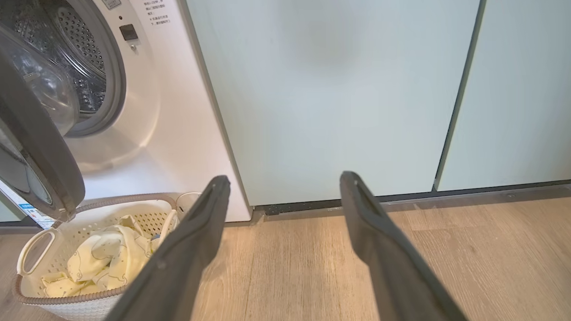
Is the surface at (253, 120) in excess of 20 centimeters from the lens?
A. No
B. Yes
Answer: B. Yes
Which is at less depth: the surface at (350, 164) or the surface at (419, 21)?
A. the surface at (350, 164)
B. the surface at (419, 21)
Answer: B. the surface at (419, 21)
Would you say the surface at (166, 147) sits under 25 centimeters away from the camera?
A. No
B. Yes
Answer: A. No
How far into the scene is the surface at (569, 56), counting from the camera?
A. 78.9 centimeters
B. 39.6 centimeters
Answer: B. 39.6 centimeters
